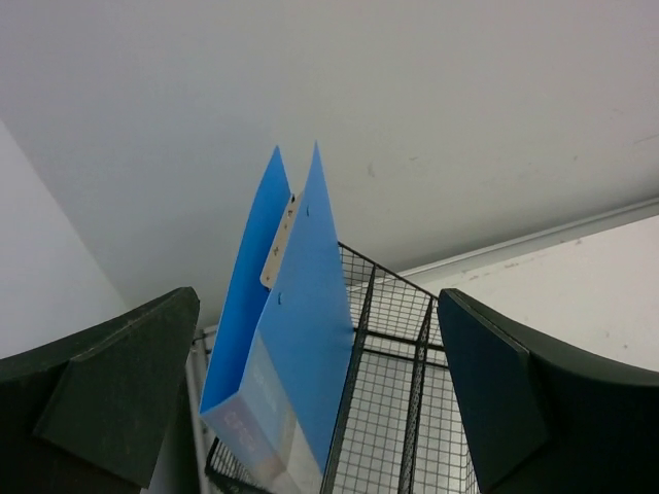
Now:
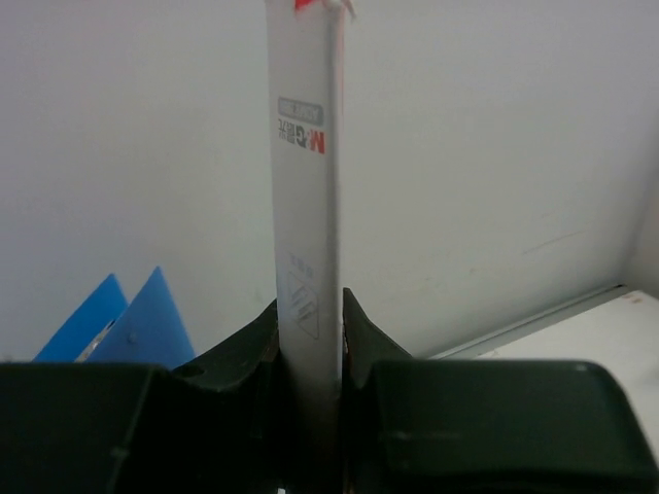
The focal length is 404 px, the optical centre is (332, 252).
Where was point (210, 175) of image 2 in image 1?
[346, 39]
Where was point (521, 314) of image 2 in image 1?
[609, 204]
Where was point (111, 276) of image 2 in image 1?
[277, 149]
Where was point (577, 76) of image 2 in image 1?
out of view
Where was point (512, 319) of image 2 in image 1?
[598, 209]
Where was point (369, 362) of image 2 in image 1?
on the gripper
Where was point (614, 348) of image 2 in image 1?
out of view
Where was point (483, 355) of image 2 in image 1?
[565, 242]
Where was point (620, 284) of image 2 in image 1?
out of view
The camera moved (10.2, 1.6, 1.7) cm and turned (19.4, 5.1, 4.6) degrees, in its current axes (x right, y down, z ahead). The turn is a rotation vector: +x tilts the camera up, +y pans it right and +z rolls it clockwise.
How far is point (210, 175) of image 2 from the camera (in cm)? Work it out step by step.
Same point in image 1: (346, 39)
Lens distortion: small
With the camera's turn undone = (346, 39) rotated by (-19.4, -5.1, -4.6) degrees = (300, 193)
Parallax in x = 300 - 210 = 90 px
Pixels from centre = 300 - 332 = -32 px
Depth = (focal length * move right - pixels from centre * move ahead) / parallax = (404 * 10.2 - (-32) * 1.7) / 90 = (4120.8 - (-54.4)) / 90 = 4175.2 / 90 = 46.4 cm
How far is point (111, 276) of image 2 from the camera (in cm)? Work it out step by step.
Same point in image 1: (277, 149)
Lens distortion: small
With the camera's turn undone = (277, 149) rotated by (-19.4, -5.1, -4.6) degrees = (239, 294)
Parallax in x = 239 - 111 = 128 px
Pixels from centre = 239 - 332 = -93 px
Depth = (focal length * move right - pixels from centre * move ahead) / parallax = (404 * 10.2 - (-93) * 1.7) / 128 = (4120.8 - (-158.1)) / 128 = 4278.9 / 128 = 33.4 cm
